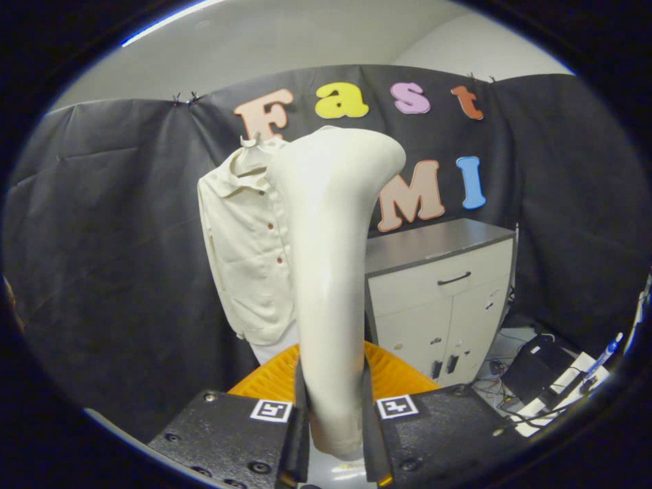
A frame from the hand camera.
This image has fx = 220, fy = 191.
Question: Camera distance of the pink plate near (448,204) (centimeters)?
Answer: not in this picture

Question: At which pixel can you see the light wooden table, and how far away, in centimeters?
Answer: no light wooden table visible

Question: Where in the image do you see the cream shirt, and how far from the camera (in centimeters)?
Answer: (244,251), 27 cm

Question: Point to the pale cabinet, then give the depth in centimeters.
Answer: (439,306), 27 cm

